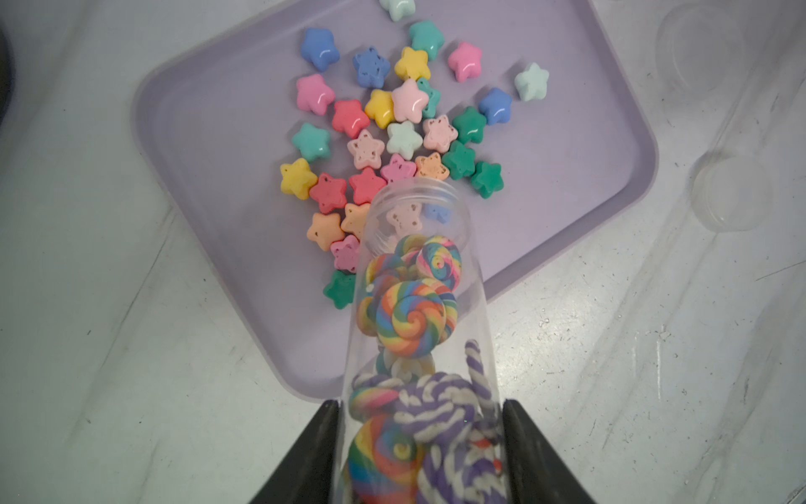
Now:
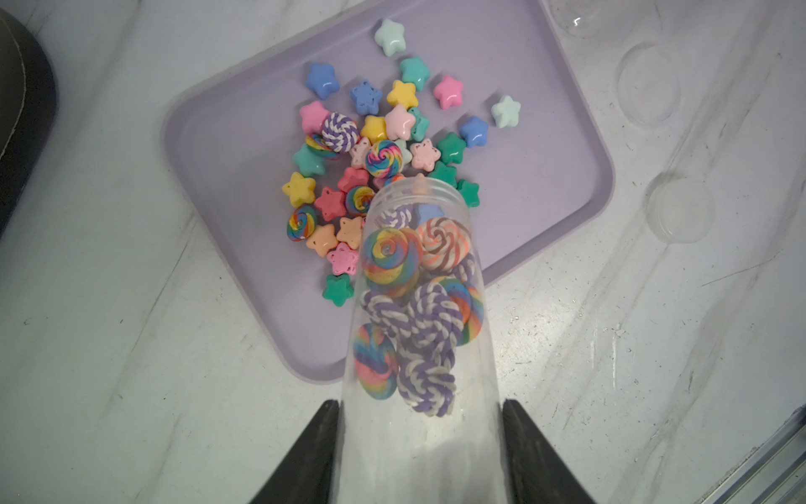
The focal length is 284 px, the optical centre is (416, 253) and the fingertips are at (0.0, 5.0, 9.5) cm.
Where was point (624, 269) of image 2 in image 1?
[667, 262]
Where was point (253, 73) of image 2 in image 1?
[241, 41]
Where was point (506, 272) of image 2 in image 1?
[533, 269]
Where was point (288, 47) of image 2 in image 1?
[280, 10]
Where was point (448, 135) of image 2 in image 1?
[465, 110]
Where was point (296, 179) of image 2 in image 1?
[292, 163]
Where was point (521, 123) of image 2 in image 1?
[549, 95]
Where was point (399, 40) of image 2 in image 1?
[408, 2]
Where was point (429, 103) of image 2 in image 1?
[443, 75]
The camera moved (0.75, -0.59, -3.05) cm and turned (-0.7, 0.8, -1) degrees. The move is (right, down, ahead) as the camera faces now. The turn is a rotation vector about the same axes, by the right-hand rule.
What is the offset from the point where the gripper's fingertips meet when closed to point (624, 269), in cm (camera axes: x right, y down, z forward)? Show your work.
In image 1: (667, 262)
Lens distortion: small
Without the rotation = (667, 262) rotated by (0.7, -0.8, 1) degrees = (660, 263)
Parallax in x = 660 - 624 = 36 px
Pixels from centre = 660 - 416 = 244 px
Depth = (focal length * move right - pixels from centre * move ahead) / parallax = (284 * 0.75 - 244 * (-3.05)) / 36 = (213 - (-744.2)) / 36 = 957.2 / 36 = 26.6 cm
Right of the camera ~ 19.3 cm
Down from the camera ~ 1.4 cm
From the fingertips = (right, down, depth) - fingertips = (19.3, 1.4, 26.6) - (0.0, 5.0, 9.5) = (19.3, -3.6, 17.1) cm
Would closing now pinch that exact spot? no
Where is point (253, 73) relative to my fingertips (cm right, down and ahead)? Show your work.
In image 1: (241, 41)
Lens distortion: small
Without the rotation = (241, 41) rotated by (0.7, -0.8, 1) degrees = (238, 31)
Parallax in y = 31 - 73 = -42 px
Pixels from centre = 31 - 253 = -222 px
Depth = (focal length * move down - pixels from centre * move ahead) / parallax = (284 * (-0.59) - (-222) * (-3.05)) / (-42) = (-167.56 - 677.1) / (-42) = -844.66 / (-42) = 20.1 cm
Right of the camera ~ -11.6 cm
Down from the camera ~ -12.0 cm
From the fingertips = (right, down, depth) - fingertips = (-11.6, -12.0, 20.1) - (0.0, 5.0, 9.5) = (-11.6, -17.0, 10.6) cm
Would closing now pinch that exact spot? no
